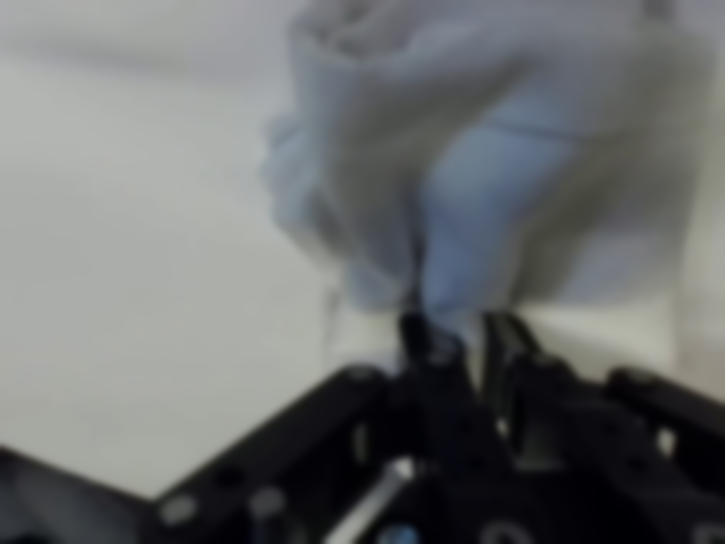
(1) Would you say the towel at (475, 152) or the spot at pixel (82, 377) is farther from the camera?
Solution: Measured from the camera, the farther of the towel at (475, 152) and the spot at pixel (82, 377) is the spot at pixel (82, 377).
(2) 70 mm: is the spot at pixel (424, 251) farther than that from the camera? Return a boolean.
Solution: True
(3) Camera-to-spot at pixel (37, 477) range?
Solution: The spot at pixel (37, 477) is at a depth of 903 mm.
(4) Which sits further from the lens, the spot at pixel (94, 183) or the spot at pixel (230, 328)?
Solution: Of the pair the spot at pixel (230, 328) and the spot at pixel (94, 183), the one farther out is the spot at pixel (230, 328).
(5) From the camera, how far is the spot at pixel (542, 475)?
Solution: The spot at pixel (542, 475) sits 97 mm from the camera.
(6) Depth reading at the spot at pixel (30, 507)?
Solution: The spot at pixel (30, 507) has a depth from the camera of 905 mm.
